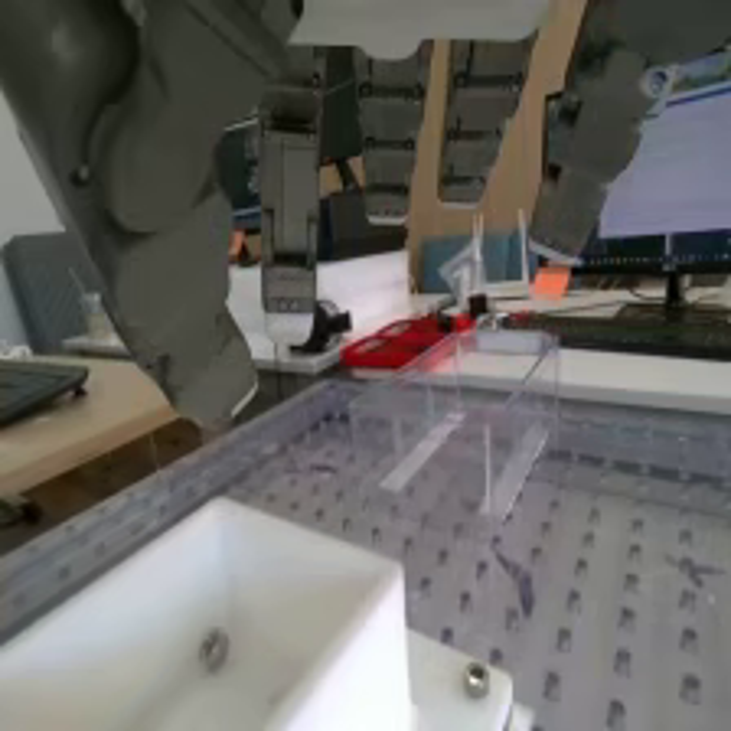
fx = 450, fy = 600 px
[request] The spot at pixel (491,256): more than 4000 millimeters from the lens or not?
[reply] Nope
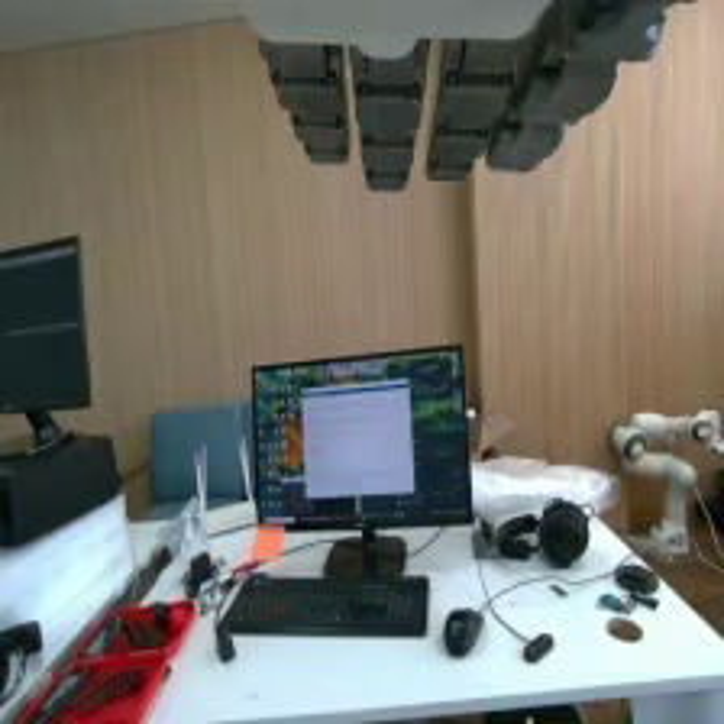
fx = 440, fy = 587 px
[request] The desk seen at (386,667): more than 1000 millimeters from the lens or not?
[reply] Nope
